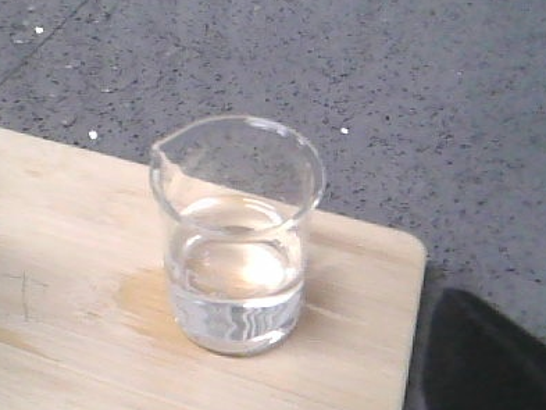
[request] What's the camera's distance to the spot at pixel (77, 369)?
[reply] The camera is 20.5 cm from the spot at pixel (77, 369).
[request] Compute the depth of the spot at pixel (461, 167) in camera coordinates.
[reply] The camera is 31.0 cm from the spot at pixel (461, 167).
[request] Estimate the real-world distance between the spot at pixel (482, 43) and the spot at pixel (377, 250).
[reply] Just about 19.2 cm.
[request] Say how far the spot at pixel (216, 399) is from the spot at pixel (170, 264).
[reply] My estimate is 4.1 cm.
